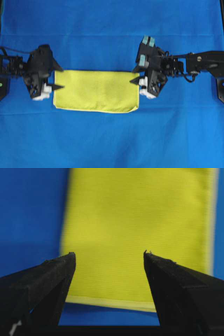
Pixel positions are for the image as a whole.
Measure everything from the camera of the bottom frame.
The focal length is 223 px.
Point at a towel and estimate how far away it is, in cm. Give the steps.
Position in the image: (140, 220)
Endpoints: (61, 236), (212, 240)
Apparent size = sqrt((212 - 61)**2 + (240 - 236)**2) = 151 px
True size ~ 15.5 cm
Distance = focal length * true size / apparent size = 223 * 15.5 / 151 = 22.9 cm
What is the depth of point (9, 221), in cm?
22.6
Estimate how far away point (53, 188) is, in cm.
23.4
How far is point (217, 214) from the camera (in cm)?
23.5
